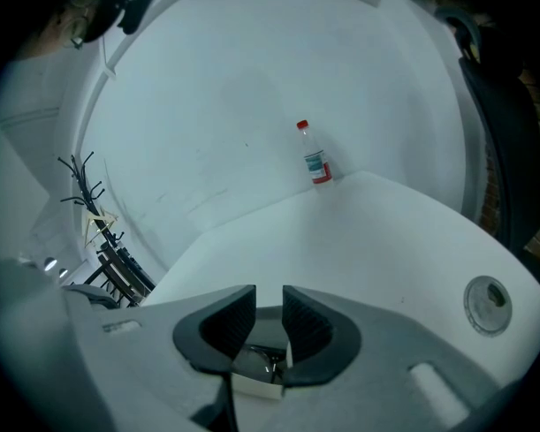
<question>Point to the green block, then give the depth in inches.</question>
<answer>green block not visible</answer>
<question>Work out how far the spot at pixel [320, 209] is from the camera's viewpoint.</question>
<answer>14.2 inches</answer>
